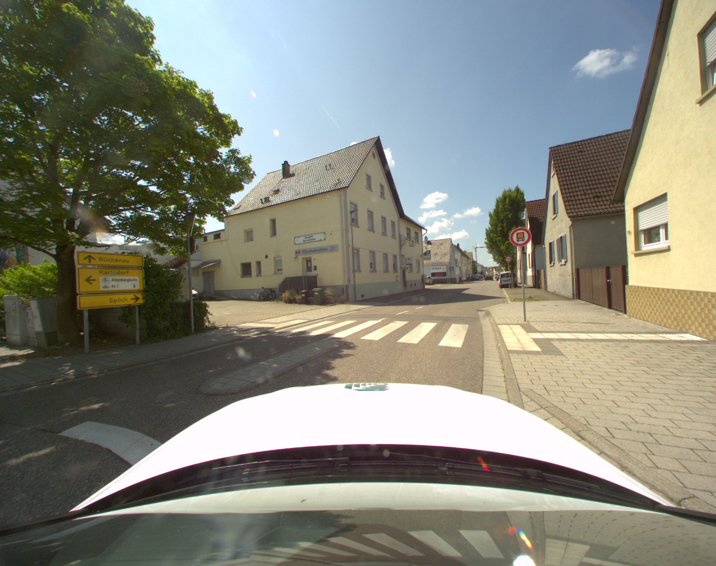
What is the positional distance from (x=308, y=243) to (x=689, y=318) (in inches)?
731

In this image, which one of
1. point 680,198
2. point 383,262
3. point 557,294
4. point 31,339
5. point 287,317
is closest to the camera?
point 680,198

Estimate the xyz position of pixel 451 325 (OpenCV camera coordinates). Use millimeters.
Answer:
(2776, 1362, 8368)

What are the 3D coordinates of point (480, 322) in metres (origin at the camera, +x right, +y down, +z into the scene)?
(3.85, 1.33, 8.77)

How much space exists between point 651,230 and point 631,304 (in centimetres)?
217

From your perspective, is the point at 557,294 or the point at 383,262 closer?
the point at 557,294

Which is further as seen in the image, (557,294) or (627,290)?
(557,294)

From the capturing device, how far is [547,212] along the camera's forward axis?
19324 mm

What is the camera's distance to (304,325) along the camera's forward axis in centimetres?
1023

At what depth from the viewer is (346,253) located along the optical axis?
1873cm

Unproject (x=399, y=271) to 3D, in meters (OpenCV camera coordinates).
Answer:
(3.70, -1.00, 27.59)

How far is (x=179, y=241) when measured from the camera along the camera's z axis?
967cm

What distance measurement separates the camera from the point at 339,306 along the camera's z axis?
54.5ft

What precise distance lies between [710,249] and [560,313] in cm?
482

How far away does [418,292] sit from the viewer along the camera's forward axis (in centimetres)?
2854

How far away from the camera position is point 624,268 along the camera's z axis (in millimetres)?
8575

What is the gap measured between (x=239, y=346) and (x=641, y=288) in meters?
11.0

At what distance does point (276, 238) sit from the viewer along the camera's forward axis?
21.8 m

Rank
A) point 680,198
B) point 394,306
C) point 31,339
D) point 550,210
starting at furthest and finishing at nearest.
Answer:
1. point 550,210
2. point 394,306
3. point 31,339
4. point 680,198

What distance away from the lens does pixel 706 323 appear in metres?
5.17

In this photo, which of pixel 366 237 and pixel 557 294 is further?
pixel 366 237

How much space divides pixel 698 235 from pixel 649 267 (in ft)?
6.59

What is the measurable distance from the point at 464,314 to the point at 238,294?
20294 millimetres
